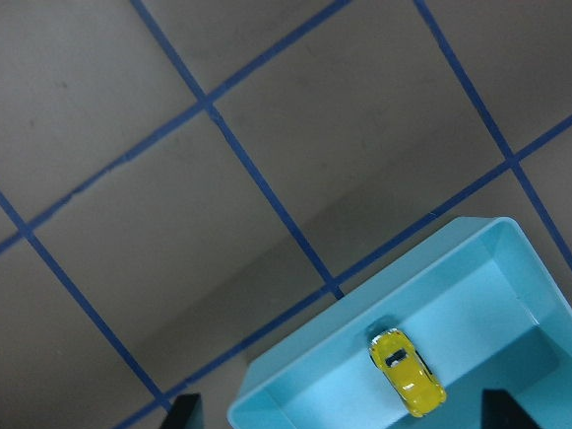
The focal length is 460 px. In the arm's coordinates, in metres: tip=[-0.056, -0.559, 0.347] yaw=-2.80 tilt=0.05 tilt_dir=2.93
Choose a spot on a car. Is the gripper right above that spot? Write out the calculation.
Car: at (394, 354)
Going straight down, the gripper lands at: (305, 252)
Offset right in the picture ~ 0.094 m
Offset up in the picture ~ -0.109 m
Picture right, in the arm's axes = (cos(yaw), sin(yaw)) = (cos(-2.80), sin(-2.80)) = (-0.942, -0.335)
Picture up, in the arm's axes = (-sin(yaw), cos(yaw)) = (0.335, -0.942)
Move = offset right * picture right + offset up * picture up = 0.094 * (-0.942, -0.335) + (-0.109) * (0.335, -0.942) = (-0.125, 0.071) m
Goal = tip + move = (-0.056, -0.559) + (-0.125, 0.071) = (-0.181, -0.488) m
Length of the move = sqrt((-0.125)**2 + 0.071**2) = 0.144 m
Lined up (within 0.02 m)? 0.144 >= 0.02, so no
